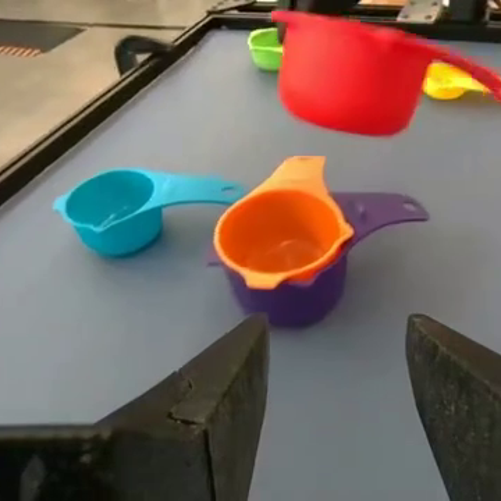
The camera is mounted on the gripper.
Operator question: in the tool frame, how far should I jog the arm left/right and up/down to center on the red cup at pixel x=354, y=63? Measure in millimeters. 16 millimeters right, 68 millimeters up
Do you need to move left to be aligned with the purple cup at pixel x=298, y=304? yes
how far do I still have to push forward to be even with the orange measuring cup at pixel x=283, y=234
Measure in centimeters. about 20.3 centimeters
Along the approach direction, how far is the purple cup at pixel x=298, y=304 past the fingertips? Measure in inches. about 6.0 inches
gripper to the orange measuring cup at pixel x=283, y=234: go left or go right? left
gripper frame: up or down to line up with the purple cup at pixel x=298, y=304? down
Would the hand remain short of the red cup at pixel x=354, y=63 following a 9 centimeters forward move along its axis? yes
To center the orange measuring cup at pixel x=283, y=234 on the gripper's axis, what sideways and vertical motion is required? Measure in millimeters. 21 millimeters left, 38 millimeters down
